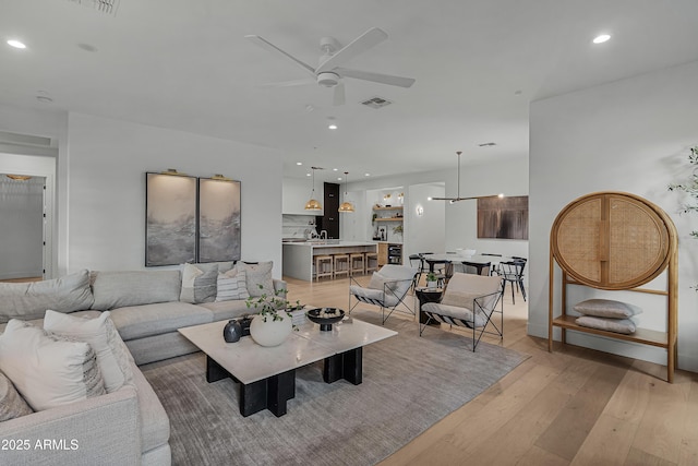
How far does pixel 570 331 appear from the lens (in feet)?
13.2

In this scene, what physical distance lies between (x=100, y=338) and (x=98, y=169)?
13.1 feet

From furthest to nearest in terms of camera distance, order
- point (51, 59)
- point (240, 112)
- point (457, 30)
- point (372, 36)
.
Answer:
point (240, 112)
point (51, 59)
point (457, 30)
point (372, 36)

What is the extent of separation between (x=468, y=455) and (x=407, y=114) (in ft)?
13.0

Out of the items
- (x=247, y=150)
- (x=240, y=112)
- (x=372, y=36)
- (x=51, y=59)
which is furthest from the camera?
(x=247, y=150)

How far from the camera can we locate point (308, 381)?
2.99 m

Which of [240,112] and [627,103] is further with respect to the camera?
[240,112]

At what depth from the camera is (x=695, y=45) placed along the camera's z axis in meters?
2.94

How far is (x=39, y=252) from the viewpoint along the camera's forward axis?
27.7 ft

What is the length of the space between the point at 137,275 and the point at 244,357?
2.13m

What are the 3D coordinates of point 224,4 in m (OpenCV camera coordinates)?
(-0.87, -1.60, 2.42)

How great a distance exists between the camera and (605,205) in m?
3.43

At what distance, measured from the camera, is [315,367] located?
329cm

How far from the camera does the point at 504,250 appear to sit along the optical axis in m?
7.93

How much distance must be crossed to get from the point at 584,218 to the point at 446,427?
8.47 ft

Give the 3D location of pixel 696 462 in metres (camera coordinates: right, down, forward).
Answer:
(2.03, 1.34, 2.02)

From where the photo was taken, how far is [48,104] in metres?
4.38

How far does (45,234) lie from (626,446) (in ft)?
31.8

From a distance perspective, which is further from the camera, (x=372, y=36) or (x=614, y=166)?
(x=614, y=166)

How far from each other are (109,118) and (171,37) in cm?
283

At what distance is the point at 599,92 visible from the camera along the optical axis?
377 cm

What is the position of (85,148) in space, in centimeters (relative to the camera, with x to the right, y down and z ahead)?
(-361, -115, 475)

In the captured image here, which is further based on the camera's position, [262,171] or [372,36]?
[262,171]
